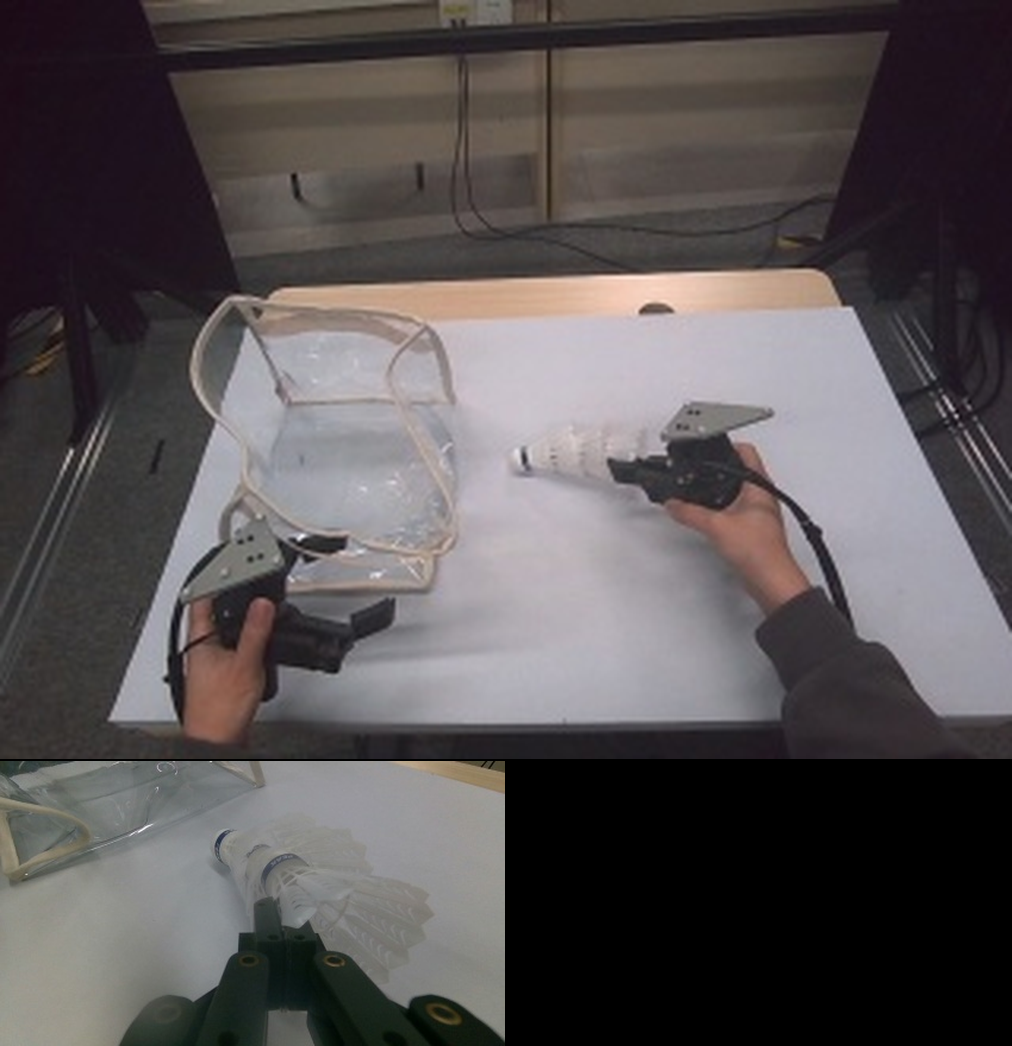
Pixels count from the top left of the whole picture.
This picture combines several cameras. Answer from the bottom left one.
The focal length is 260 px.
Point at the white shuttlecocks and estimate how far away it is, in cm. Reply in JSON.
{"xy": [310, 880], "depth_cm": 11.6}
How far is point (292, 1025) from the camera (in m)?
0.119
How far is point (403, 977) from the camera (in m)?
0.121
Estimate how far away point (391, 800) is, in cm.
24.0
